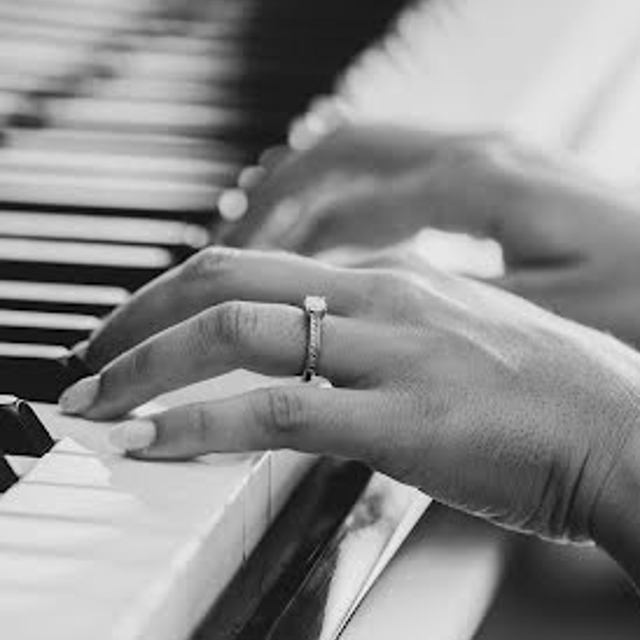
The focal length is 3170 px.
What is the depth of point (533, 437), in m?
0.802
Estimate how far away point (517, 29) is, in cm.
130.5
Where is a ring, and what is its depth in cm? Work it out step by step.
Position in the image: (314, 335)
Endpoints: (309, 381), (316, 297)
Size in the image = sqrt((316 - 309)^2 + (381 - 297)^2) = 84 px
Real size ≈ 2.1 cm
Distance from the camera = focal length * real size / size in the image = 3170 * 2.1 / 84 = 79.2 cm
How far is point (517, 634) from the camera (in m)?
1.459
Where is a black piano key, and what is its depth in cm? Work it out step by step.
Position in the image: (162, 117)
Endpoints: (45, 108), (281, 127)
Size in the image = sqrt((281 - 45)^2 + (127 - 108)^2) = 237 px
Real size ≈ 8.2 cm
Distance from the camera = focal length * real size / size in the image = 3170 * 8.2 / 237 = 109.7 cm
